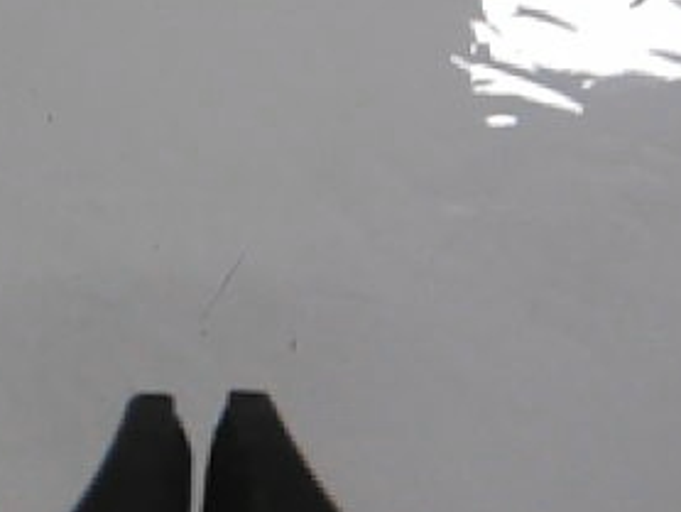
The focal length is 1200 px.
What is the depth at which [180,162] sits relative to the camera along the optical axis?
275 millimetres

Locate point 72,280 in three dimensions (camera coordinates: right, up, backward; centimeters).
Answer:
(-6.1, -0.6, -27.1)

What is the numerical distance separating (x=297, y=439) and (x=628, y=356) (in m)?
0.070

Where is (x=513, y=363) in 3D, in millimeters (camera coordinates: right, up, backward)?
(35, -22, -261)

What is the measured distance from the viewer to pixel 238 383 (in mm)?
264

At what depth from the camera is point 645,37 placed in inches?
10.77

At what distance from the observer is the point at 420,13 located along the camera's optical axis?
10.96 inches

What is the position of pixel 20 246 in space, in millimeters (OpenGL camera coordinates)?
(-74, 2, -274)

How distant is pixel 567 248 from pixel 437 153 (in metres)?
0.034

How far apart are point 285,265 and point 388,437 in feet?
0.139

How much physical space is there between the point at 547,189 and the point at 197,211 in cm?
7.7

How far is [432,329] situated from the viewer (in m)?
0.263

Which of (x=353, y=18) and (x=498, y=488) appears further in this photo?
(x=353, y=18)

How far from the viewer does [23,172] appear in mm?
277

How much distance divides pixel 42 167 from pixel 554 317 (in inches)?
4.70

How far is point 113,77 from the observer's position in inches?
11.04

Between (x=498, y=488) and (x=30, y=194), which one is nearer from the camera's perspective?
(x=498, y=488)

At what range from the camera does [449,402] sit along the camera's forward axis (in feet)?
0.853

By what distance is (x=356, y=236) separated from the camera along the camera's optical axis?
269 mm
